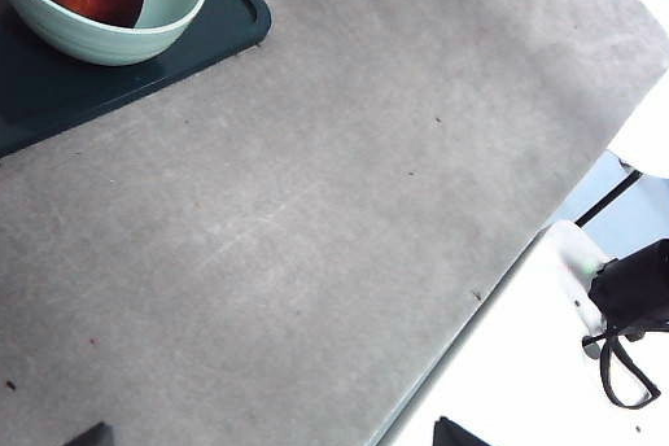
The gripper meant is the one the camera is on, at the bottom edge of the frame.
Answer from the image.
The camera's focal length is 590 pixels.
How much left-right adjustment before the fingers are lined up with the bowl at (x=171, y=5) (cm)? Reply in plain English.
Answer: Compared with the fingertips, the bowl at (x=171, y=5) sits off to the side by 6.6 cm to the left.
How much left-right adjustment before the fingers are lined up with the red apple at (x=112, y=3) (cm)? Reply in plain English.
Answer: Compared with the fingertips, the red apple at (x=112, y=3) sits off to the side by 9.4 cm to the left.
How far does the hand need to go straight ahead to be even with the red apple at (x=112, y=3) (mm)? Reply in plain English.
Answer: Along where the gripper points, the separation between its tips and the red apple at (x=112, y=3) is 269 mm.
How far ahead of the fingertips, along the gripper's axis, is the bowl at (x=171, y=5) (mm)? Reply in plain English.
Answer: Looking down the gripper's axis, the fingertips are behind the bowl at (x=171, y=5) by 308 mm.
